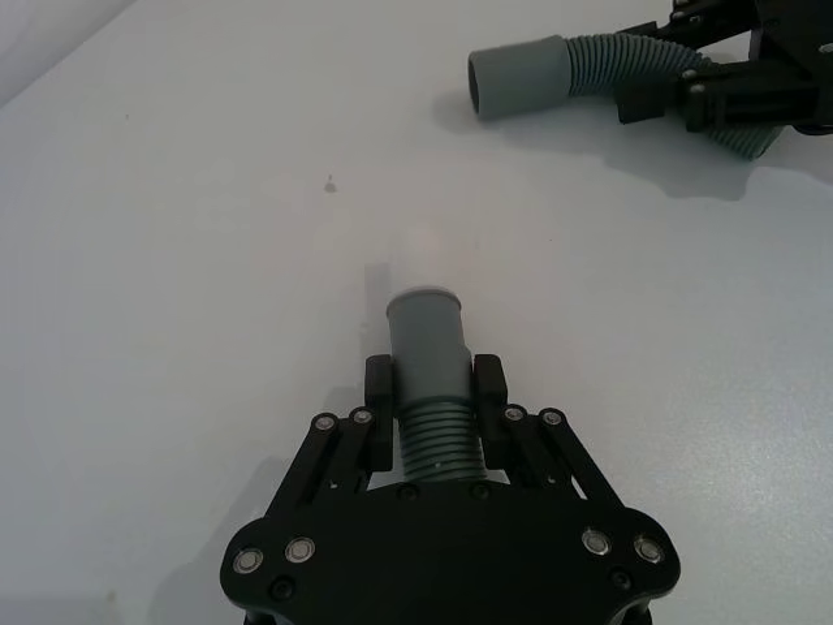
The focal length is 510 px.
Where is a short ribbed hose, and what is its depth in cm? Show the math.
Location: (432, 440)
Edges: (396, 390), (471, 381)
Apparent size = sqrt((471 - 396)^2 + (390 - 381)^2) = 76 px
True size ≈ 2.1 cm
Distance from the camera = focal length * true size / apparent size = 510 * 2.1 / 76 = 14.1 cm
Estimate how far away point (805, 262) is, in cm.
19.8
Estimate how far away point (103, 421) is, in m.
0.186
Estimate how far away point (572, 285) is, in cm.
19.9
